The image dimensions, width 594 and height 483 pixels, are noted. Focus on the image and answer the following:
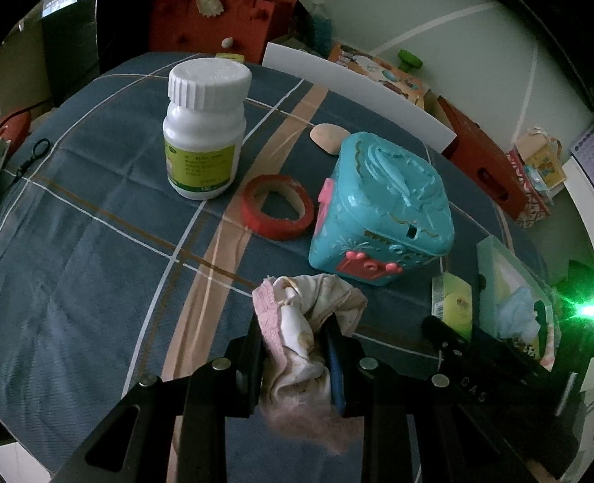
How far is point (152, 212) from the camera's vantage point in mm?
161

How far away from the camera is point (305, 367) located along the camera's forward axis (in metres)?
0.08

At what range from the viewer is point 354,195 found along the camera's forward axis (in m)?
0.12

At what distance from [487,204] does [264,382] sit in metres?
0.49

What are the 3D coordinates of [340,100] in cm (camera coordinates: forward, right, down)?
(33.8, 7.0, -22.8)

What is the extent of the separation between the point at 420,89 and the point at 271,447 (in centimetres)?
67.1

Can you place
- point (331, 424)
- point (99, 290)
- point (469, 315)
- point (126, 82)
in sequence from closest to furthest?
point (331, 424) → point (99, 290) → point (469, 315) → point (126, 82)

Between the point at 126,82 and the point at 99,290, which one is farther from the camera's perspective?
the point at 126,82

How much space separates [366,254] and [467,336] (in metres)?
0.14

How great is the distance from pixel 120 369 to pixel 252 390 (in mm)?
108

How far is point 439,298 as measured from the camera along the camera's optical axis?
184 mm

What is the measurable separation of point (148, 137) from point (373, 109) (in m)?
0.38

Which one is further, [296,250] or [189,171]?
[296,250]

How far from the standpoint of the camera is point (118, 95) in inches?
7.98

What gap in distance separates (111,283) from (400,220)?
18.2 centimetres

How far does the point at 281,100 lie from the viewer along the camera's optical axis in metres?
0.28

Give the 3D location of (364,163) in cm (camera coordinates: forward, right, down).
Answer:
(12.7, 3.8, -4.4)

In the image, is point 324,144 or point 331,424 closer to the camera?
point 331,424

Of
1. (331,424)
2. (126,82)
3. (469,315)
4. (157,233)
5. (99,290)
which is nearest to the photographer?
(331,424)

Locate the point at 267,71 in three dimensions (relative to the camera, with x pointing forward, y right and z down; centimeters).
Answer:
(32.3, -4.5, -27.8)

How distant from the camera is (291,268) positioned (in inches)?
6.90

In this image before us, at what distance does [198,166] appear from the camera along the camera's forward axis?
0.15 meters

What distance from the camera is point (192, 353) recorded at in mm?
127
